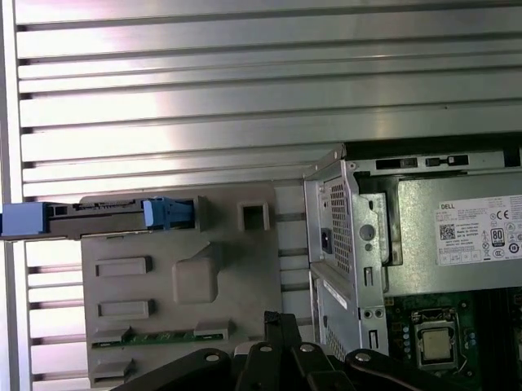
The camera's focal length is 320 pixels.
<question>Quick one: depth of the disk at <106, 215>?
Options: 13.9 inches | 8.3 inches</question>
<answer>8.3 inches</answer>
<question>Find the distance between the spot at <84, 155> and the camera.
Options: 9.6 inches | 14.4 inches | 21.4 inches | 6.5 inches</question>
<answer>14.4 inches</answer>
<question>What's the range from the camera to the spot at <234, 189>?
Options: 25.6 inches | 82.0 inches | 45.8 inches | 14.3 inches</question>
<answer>14.3 inches</answer>
